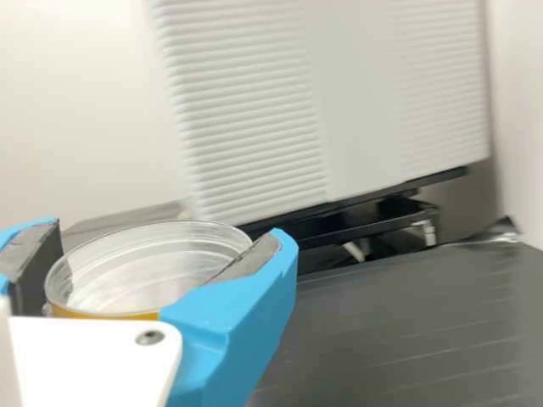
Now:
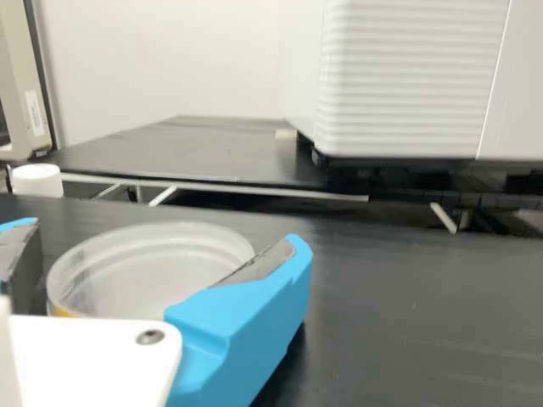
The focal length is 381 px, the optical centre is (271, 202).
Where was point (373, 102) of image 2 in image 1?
[232, 179]
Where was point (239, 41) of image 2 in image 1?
[126, 138]
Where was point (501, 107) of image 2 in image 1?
[335, 158]
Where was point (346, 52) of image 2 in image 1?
[196, 146]
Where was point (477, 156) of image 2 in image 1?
[331, 200]
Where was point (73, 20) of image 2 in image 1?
out of view
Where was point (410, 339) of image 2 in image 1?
[278, 382]
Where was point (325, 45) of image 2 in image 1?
[178, 143]
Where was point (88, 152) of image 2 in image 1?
out of view
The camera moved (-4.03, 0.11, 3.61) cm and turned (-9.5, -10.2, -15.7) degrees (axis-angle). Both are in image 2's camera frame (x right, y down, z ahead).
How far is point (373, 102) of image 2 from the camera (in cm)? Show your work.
In image 1: (232, 179)
Lens distortion: small
Corrected for the turn = (232, 179) rotated by (9.5, 10.2, 15.7) degrees = (316, 114)
Parallax in x = 316 - 373 = -57 px
Pixels from centre = 316 - 271 = 45 px
Depth = (focal length × move right - pixels from centre × move ahead) / parallax = (381 × (-4.03) - 45 × 3.61) / (-57) = (-1535.43 - 162.45) / (-57) = -1697.88 / (-57) = 29.8 cm
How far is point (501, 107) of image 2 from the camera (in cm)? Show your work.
In image 1: (335, 158)
Lens distortion: small
Corrected for the turn = (335, 158) rotated by (9.5, 10.2, 15.7) degrees = (430, 119)
Parallax in x = 430 - 501 = -71 px
Pixels from centre = 430 - 271 = 159 px
Depth = (focal length × move right - pixels from centre × move ahead) / parallax = (381 × (-4.03) - 159 × 3.61) / (-71) = (-1535.43 - 573.99) / (-71) = -2109.42 / (-71) = 29.7 cm
